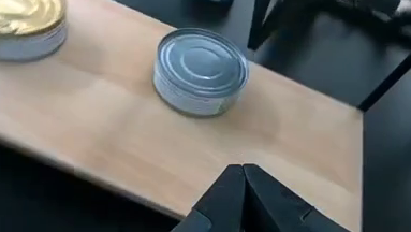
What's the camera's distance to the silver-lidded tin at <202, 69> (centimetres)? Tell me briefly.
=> Maybe 31.7 centimetres.
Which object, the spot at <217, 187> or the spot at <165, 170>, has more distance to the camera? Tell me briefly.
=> Farther: the spot at <165, 170>
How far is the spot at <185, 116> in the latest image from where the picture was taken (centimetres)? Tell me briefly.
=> Depth: 31.4 centimetres.
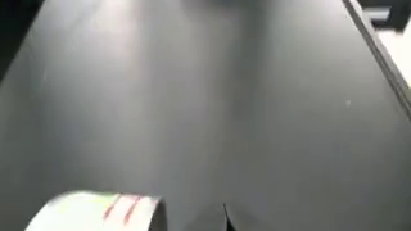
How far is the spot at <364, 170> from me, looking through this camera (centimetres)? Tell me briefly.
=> Approximately 23.9 centimetres.
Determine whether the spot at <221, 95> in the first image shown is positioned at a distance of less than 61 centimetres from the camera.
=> yes
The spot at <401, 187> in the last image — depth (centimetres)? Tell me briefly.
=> Roughly 23.2 centimetres from the viewpoint.
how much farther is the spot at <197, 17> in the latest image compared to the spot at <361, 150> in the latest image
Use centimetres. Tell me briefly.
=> 8.3 centimetres, approximately.
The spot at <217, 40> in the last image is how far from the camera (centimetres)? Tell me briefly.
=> Around 31.4 centimetres.
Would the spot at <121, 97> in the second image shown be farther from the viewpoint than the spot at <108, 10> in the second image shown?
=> no
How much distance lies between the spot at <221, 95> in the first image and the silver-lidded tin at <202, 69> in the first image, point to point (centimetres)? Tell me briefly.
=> My estimate is 3.2 centimetres.
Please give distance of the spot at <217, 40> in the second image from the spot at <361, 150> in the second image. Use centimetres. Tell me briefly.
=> roughly 13.0 centimetres
